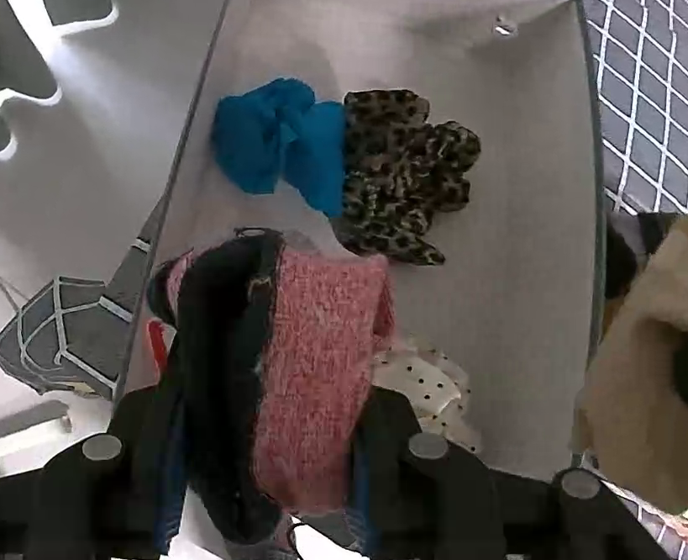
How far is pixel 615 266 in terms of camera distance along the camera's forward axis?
0.943ft

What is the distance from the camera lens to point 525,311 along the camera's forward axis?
28.3 centimetres

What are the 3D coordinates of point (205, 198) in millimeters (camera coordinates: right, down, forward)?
(-76, -45, 274)

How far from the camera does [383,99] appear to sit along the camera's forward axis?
264mm

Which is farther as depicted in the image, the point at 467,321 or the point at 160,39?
the point at 160,39

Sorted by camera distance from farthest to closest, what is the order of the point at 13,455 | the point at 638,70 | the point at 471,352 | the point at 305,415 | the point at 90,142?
the point at 90,142, the point at 13,455, the point at 638,70, the point at 471,352, the point at 305,415

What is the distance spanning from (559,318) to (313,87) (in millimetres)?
197

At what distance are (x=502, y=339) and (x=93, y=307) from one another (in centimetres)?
24.9

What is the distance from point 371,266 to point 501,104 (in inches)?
10.88

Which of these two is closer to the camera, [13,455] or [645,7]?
[645,7]

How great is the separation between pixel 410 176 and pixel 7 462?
78.9cm

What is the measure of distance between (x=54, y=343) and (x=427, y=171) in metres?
0.239

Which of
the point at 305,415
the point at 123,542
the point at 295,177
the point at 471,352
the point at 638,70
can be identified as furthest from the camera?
the point at 638,70

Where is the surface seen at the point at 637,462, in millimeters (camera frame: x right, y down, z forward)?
(79, 49, 115)

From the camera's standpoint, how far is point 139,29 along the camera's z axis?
0.829 meters

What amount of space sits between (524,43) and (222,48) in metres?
0.210

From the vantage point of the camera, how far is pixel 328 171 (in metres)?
0.252

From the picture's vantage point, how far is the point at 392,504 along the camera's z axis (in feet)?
0.241

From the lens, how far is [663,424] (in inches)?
4.48

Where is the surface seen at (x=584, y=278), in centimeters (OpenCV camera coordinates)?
(11.7, 0.2, 23.2)

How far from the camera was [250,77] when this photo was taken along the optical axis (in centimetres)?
29.3

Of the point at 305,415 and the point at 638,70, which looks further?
the point at 638,70

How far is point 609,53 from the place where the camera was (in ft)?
1.224
